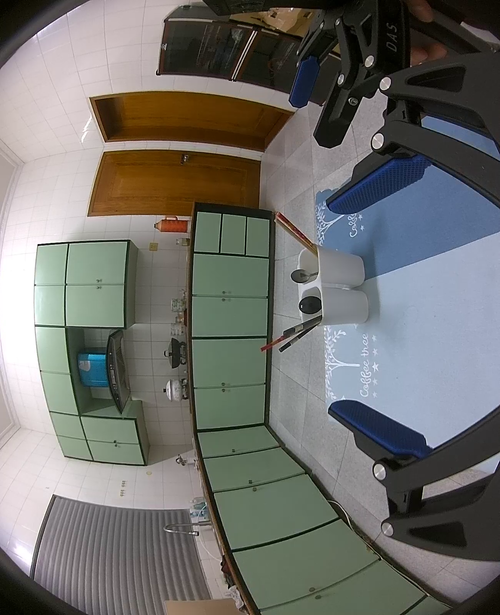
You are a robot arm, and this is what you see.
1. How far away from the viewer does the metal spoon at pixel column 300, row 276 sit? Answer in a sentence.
I'd say 45.4 centimetres.
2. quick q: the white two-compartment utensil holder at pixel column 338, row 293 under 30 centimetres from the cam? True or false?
false
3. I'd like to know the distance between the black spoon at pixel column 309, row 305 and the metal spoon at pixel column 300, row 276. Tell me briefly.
Around 6.0 centimetres, point to point.
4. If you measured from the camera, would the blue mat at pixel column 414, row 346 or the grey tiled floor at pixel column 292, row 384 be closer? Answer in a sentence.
It looks like the blue mat is nearer.
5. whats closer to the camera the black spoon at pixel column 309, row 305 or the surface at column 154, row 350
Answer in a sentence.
The closer one is the black spoon at pixel column 309, row 305.
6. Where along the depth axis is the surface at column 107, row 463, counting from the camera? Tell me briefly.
Maybe 174.7 centimetres.
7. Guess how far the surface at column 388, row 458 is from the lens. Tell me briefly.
Close to 6.8 centimetres.
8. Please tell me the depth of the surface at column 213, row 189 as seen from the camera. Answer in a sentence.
It's 245.3 centimetres away.
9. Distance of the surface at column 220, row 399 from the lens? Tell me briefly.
Depth: 206.3 centimetres.
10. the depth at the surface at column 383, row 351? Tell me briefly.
39.7 centimetres.
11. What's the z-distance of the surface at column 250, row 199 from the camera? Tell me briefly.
Depth: 261.1 centimetres.
